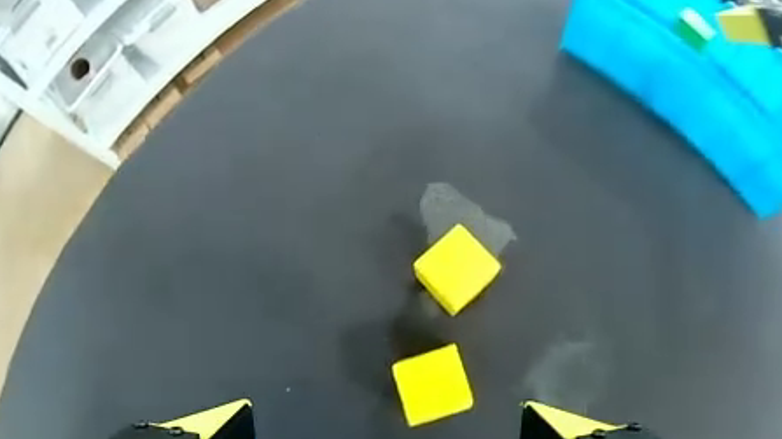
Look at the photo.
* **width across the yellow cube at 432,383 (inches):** 1.2
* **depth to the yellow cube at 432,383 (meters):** 0.160
